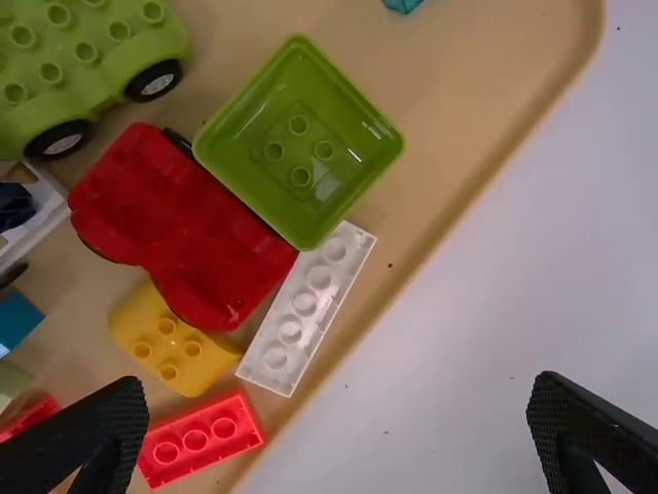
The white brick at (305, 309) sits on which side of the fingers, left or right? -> left
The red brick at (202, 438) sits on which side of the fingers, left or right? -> left
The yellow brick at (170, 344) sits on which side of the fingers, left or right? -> left
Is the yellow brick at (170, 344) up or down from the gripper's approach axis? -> down
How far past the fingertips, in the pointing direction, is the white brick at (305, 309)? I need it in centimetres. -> roughly 10.2 centimetres
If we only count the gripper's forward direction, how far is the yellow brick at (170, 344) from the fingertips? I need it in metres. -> roughly 0.082 metres
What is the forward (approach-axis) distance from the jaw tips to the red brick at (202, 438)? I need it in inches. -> roughly 3.0 inches
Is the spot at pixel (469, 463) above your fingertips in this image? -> no
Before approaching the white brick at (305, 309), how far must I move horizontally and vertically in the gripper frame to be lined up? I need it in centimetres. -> 1.7 centimetres to the left, then 4.5 centimetres down
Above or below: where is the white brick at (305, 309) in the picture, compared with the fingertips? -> above
